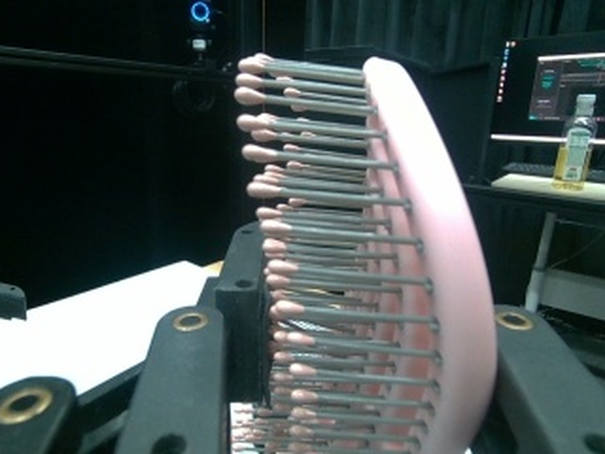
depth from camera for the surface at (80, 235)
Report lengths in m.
1.25 m.

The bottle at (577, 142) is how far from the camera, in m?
1.09 m.

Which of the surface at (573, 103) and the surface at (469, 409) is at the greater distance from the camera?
The surface at (573, 103).

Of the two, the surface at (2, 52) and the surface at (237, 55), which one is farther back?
The surface at (237, 55).

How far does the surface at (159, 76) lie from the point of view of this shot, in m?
1.26 m.

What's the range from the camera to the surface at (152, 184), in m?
1.40 m.

